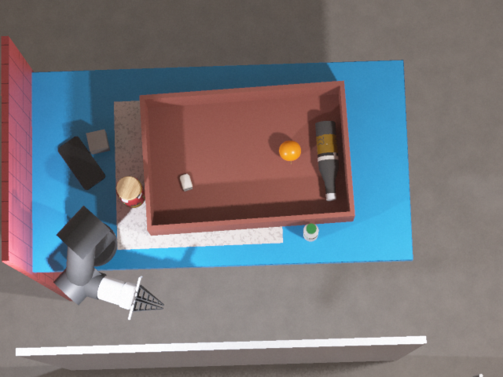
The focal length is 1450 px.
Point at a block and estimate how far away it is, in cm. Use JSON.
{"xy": [97, 141], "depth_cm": 428.7}
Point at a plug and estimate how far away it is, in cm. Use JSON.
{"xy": [185, 182], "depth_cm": 430.5}
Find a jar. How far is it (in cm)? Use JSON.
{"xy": [130, 192], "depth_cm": 416.2}
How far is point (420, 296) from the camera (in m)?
5.146
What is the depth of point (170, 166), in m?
4.323
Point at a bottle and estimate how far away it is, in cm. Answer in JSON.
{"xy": [328, 155], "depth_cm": 425.6}
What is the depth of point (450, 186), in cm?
520.8
